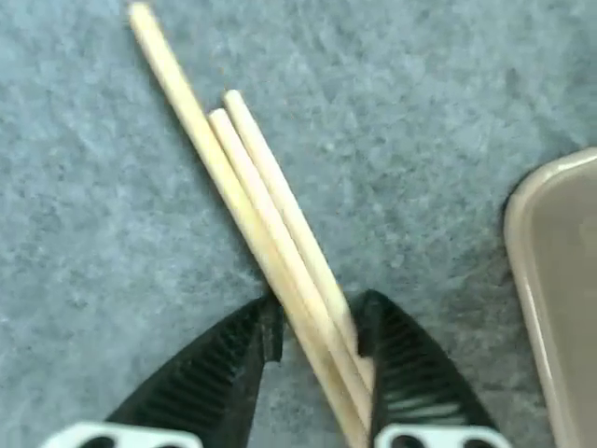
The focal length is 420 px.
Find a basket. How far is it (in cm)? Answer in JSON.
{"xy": [559, 280], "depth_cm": 11.6}
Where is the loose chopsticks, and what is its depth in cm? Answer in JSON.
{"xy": [261, 204], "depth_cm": 10.9}
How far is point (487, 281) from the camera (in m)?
0.125
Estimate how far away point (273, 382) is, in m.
0.124
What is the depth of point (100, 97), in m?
0.104
